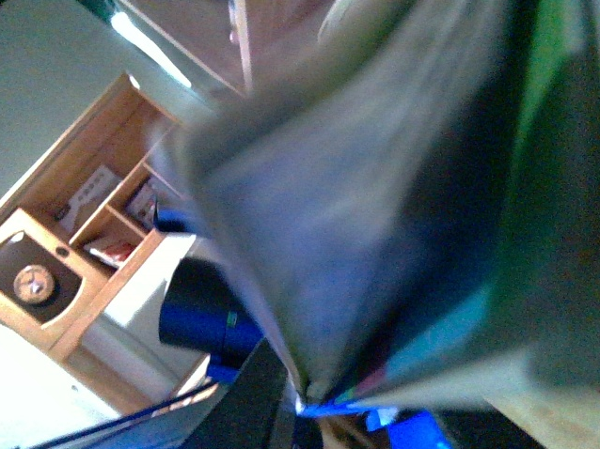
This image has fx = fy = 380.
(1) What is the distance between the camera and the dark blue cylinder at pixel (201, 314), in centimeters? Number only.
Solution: 19.6
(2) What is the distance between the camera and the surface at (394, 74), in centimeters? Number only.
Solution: 9.8
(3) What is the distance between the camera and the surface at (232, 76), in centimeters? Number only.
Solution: 65.8
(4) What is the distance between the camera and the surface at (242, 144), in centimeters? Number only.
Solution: 9.7
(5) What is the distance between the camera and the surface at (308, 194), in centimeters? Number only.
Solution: 9.6
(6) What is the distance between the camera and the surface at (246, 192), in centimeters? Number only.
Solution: 9.5
